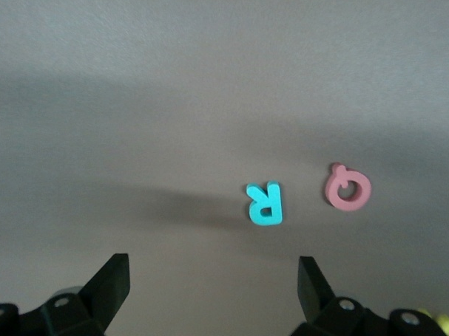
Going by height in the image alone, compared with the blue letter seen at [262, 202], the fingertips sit lower.
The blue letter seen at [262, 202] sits 2.8 inches from the gripper's fingertips.
